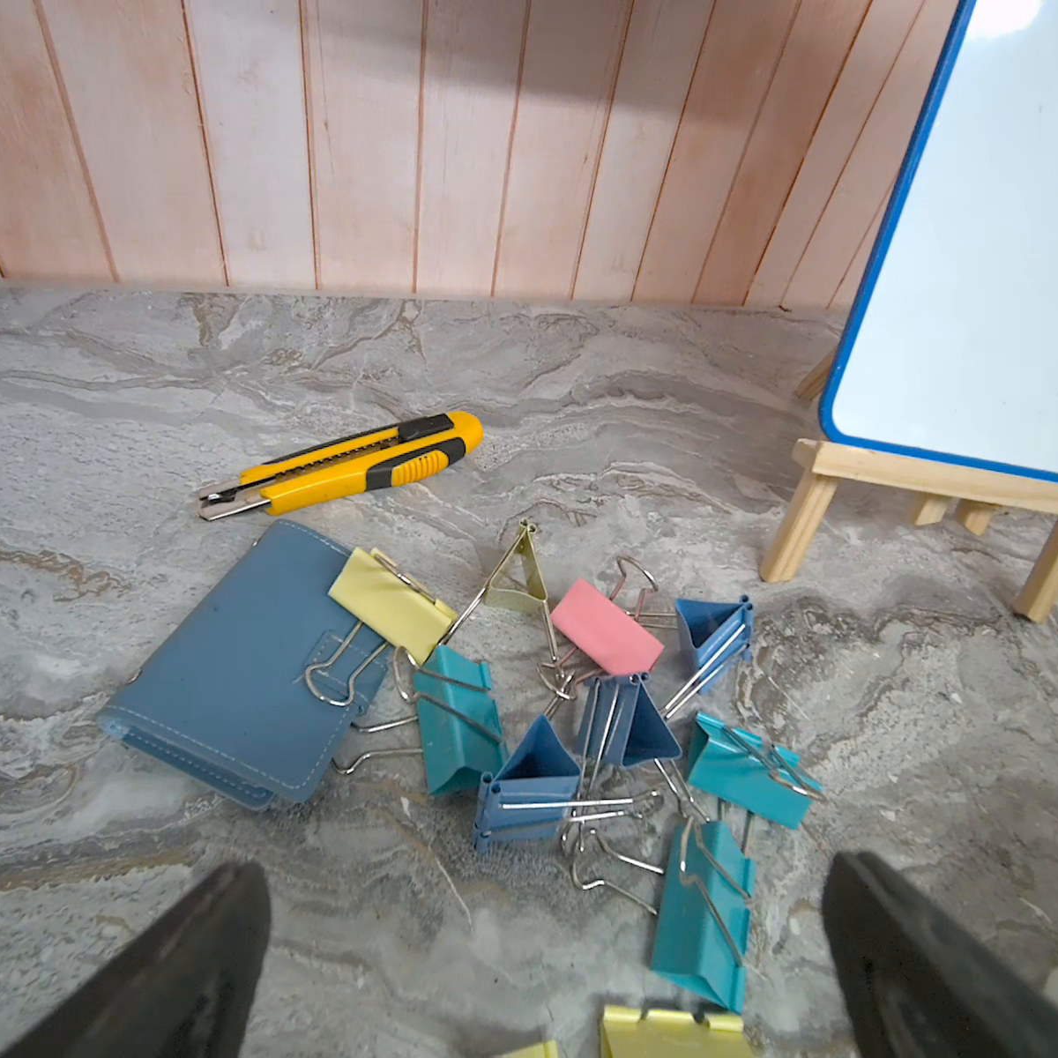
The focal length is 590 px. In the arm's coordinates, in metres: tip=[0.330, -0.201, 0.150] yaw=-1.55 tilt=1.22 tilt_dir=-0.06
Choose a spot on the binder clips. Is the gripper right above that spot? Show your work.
Binder clips: pixel (530, 778)
Going straight down, the gripper lands at: (459, 1005)
Offset right in the picture ≈ 0.013 m
Offset up in the picture ≈ 0.052 m
Picture right, in the arm's axes = (cos(yaw), sin(yaw)) = (cos(-1.55), sin(-1.55)) = (0.021, -1.000)
Picture up, in the arm's axes = (-sin(yaw), cos(yaw)) = (1.000, 0.021)
Move = offset right × picture right + offset up × picture up = 0.013 × (0.021, -1.000) + 0.052 × (1.000, 0.021) = (0.052, -0.012) m
New position = tip + move = (0.330, -0.201) + (0.052, -0.012) = (0.382, -0.213) m
Distance to move = √(0.052² + (-0.012)²) = 0.053 m
Lined up (within 0.02 m)? 0.053 ≥ 0.02, so no
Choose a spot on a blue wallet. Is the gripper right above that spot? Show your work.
Blue wallet: pixel (236, 676)
Going straight down, the gripper lands at: (459, 1005)
Offset right in the picture ≈ -0.095 m
Offset up in the picture ≈ 0.090 m
Picture right, in the arm's axes = (cos(yaw), sin(yaw)) = (cos(-1.55), sin(-1.55)) = (0.021, -1.000)
Picture up, in the arm's axes = (-sin(yaw), cos(yaw)) = (1.000, 0.021)
Move = offset right × picture right + offset up × picture up = -0.095 × (0.021, -1.000) + 0.090 × (1.000, 0.021) = (0.088, 0.097) m
New position = tip + move = (0.330, -0.201) + (0.088, 0.097) = (0.418, -0.104) m
Distance to move = √(0.088² + 0.097²) = 0.131 m
Lined up (within 0.02 m)? 0.131 ≥ 0.02, so no
